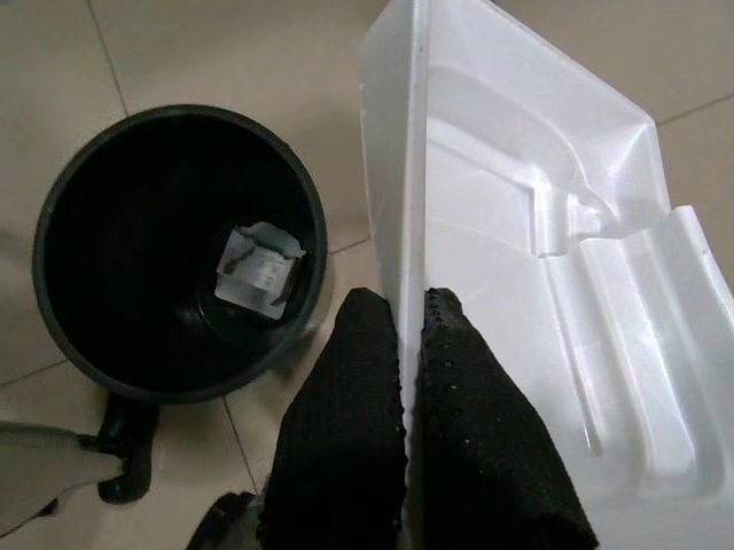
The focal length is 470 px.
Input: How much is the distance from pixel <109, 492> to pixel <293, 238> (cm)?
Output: 40.1
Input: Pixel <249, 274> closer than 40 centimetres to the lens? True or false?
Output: false
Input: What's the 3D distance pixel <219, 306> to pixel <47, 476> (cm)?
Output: 27.4
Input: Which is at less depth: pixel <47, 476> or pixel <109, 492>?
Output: pixel <47, 476>
